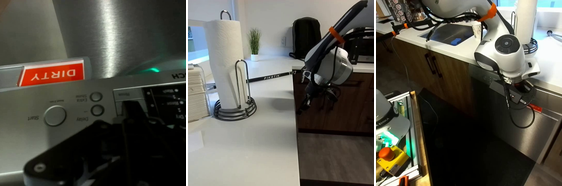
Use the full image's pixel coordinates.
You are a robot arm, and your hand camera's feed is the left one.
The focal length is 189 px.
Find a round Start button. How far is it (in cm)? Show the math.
Position in the image: (54, 115)
Opposite edges: (43, 117), (66, 114)
Span in pixels = sqrt((66 - 43)^2 + (117 - 114)^2) = 23 px
Physical span ≈ 2.3 cm
Depth = focal length * physical span / span in pixels = 189 * 2.3 / 23 = 18.9 cm
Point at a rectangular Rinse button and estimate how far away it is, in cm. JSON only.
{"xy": [128, 94], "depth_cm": 19.3}
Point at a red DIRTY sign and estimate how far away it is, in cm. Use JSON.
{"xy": [51, 73], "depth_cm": 23.7}
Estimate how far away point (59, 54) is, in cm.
27.7
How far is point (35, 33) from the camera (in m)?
0.332
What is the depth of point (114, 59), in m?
0.261
